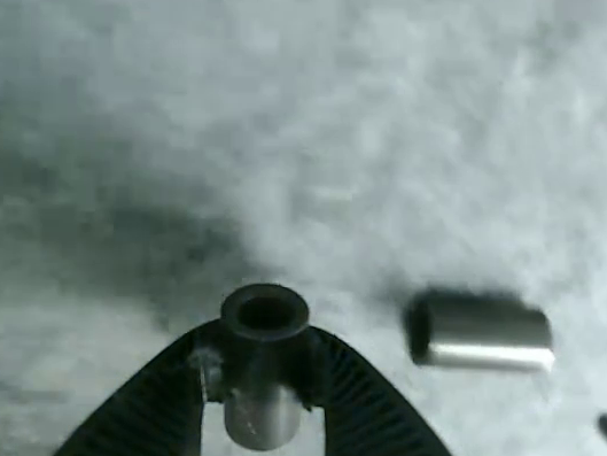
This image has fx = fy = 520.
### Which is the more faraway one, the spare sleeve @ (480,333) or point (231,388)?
The spare sleeve @ (480,333)

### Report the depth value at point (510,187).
12.0 centimetres

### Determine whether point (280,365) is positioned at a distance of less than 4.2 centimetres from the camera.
No

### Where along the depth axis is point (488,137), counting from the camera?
11.1 centimetres

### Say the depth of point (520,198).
12.2 centimetres

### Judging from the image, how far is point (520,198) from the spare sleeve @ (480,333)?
3.4 centimetres

